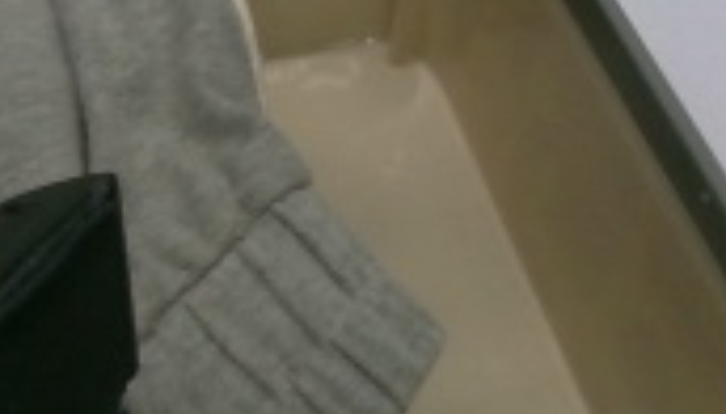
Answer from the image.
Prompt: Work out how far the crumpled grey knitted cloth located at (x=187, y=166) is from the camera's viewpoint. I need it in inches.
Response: around 6.8 inches

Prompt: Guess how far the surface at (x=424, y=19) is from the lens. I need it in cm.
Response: around 27.5 centimetres

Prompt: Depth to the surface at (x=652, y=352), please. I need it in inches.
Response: around 7.7 inches

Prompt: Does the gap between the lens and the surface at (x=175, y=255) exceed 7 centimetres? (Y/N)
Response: Y

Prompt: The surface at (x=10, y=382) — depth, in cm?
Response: around 7.2 centimetres

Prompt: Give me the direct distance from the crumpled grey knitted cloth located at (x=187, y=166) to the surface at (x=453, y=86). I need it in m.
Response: around 0.124 metres

